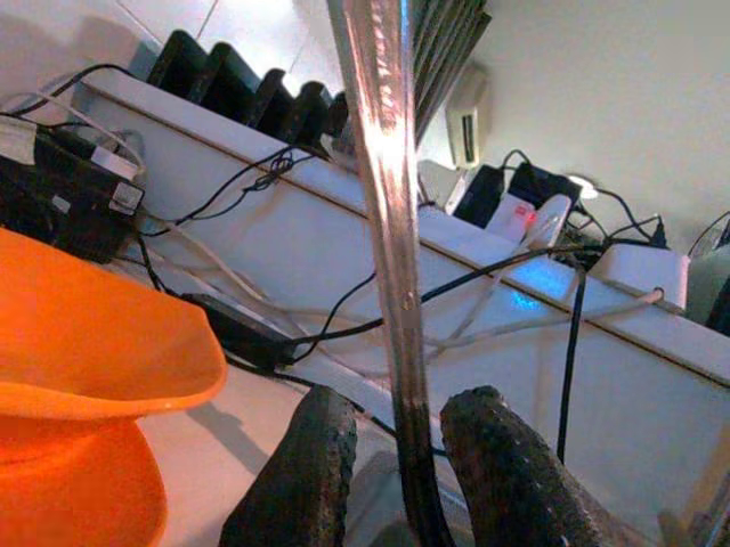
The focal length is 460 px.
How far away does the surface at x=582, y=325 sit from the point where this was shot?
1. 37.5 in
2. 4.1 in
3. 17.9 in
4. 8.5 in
3.
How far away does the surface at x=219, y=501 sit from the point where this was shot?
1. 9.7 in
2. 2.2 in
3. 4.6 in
1.
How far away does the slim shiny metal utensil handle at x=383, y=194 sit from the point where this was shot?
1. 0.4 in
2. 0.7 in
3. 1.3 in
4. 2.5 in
4.
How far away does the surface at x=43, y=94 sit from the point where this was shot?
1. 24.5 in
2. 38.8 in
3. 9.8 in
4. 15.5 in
1.
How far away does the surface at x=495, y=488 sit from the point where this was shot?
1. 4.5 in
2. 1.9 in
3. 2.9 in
3.
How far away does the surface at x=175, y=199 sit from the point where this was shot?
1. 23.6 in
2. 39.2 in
1.
